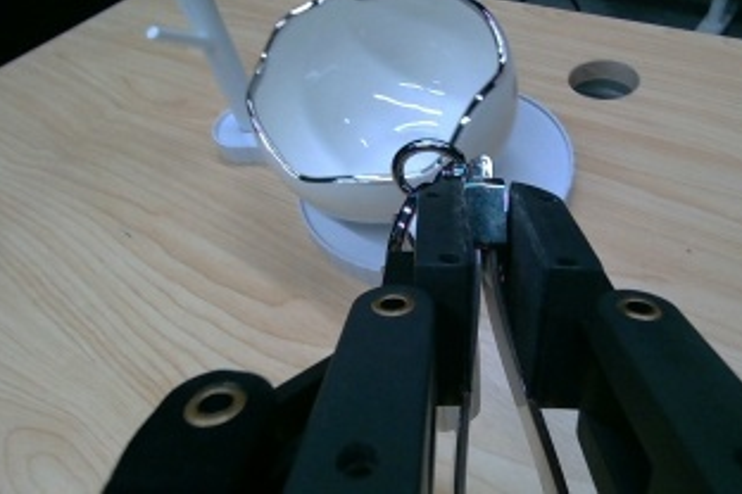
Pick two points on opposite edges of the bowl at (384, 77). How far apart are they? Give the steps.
Real size ≈ 12.7 cm
Opposite edges: (272, 160), (493, 16)
Size in the image = √((493 − 272)² + (160 − 16)²) = 264 px
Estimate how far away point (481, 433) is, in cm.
21.9
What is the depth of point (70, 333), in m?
0.284
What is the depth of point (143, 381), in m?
0.257
